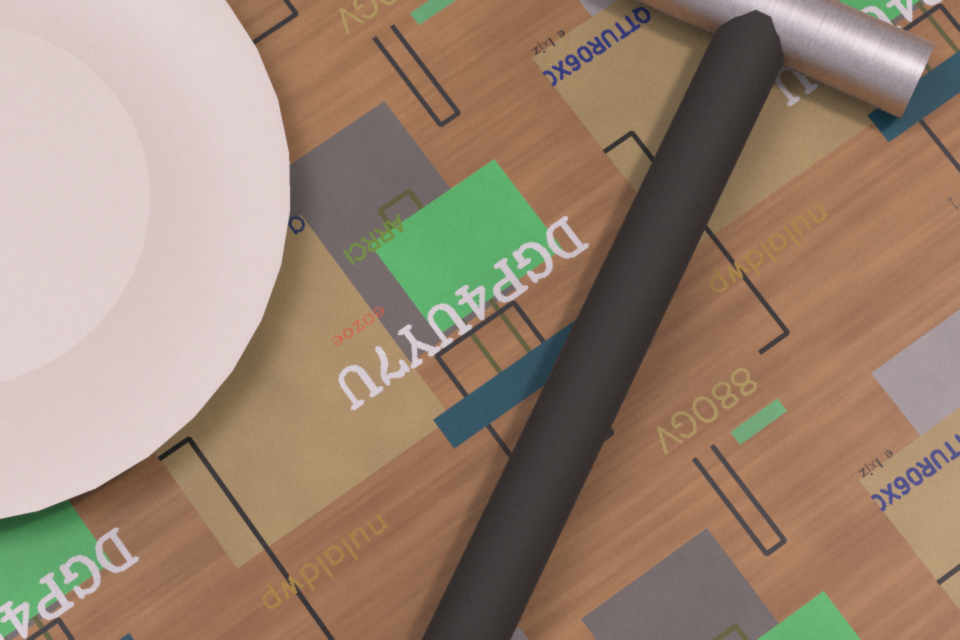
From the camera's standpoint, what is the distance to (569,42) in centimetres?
88.9

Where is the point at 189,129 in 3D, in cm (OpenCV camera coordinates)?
(-9.5, -6.3, 87.0)

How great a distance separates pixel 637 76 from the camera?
88.6cm

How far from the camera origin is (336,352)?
0.86 m

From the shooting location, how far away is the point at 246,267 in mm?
854

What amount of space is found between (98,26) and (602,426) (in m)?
0.22

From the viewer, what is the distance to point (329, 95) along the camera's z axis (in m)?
0.88

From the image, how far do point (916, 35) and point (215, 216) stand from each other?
237mm

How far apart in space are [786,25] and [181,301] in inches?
8.51

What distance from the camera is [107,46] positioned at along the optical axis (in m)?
0.88

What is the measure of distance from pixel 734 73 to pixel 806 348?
0.303ft

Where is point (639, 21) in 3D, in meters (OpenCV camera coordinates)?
(0.054, -0.100, 0.891)

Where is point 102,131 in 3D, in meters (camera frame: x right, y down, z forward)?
(-0.125, -0.062, 0.875)

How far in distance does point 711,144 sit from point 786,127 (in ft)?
0.13

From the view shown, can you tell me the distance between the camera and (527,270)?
2.848 feet

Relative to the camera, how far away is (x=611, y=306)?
0.84 meters

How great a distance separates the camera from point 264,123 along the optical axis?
2.840 ft

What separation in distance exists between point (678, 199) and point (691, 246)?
0.052 feet
